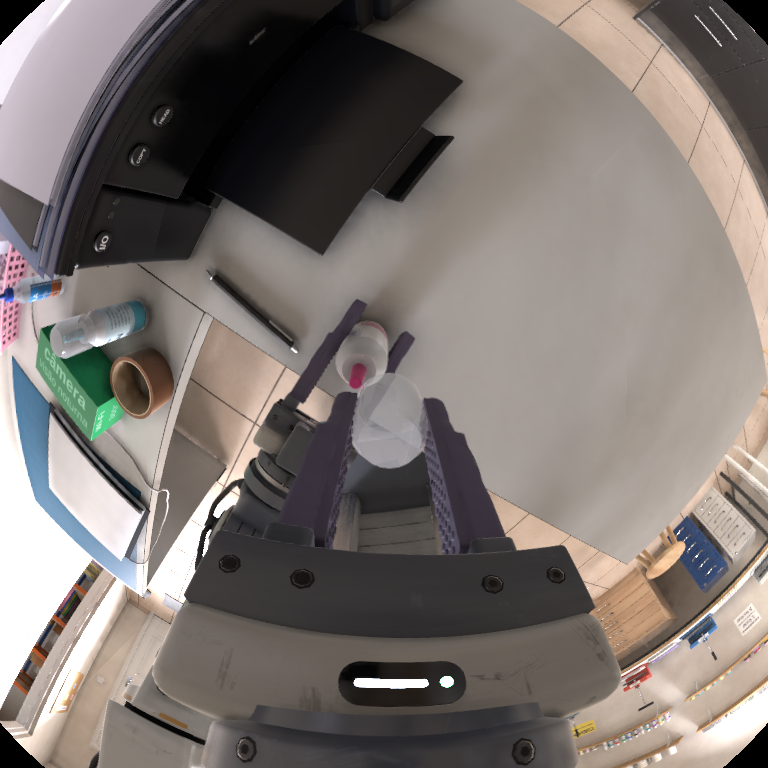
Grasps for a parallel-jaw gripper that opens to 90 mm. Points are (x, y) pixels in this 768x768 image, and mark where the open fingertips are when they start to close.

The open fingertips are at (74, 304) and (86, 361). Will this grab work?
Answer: Yes

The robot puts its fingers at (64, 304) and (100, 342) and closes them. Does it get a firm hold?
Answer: Yes

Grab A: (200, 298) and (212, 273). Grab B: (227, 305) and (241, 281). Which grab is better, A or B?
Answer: B

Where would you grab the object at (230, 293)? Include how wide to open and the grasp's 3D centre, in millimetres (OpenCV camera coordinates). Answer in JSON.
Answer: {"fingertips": [[247, 336], [271, 294]], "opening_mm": 53, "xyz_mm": [-128, -70, 293]}

